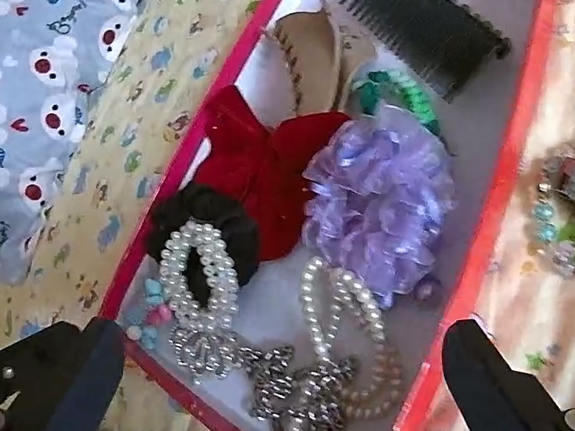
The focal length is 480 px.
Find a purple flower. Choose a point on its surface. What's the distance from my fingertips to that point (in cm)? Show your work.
Where the fingertips would meet: at (281, 324), depth ≈ 12.9 cm
Purple flower: at (377, 205), depth ≈ 18.9 cm
Ahead = object depth − fingertip depth = 18.9 − 12.9 = 6.0 cm
Right of the fingertips ≈ 3.9 cm
Down from the fingertips ≈ -3.1 cm
Total distance = √(ahead² + right² + down²) = √(6.0² + 3.9² + (-3.1)²) = 7.8 cm
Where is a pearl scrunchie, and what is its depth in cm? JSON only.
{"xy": [194, 274], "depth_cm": 26.2}
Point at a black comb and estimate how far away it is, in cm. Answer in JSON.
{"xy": [426, 26], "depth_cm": 25.4}
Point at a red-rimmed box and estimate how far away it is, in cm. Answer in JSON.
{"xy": [519, 127], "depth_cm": 18.0}
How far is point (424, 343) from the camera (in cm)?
18.1
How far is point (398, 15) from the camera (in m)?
0.27
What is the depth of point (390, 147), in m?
0.18
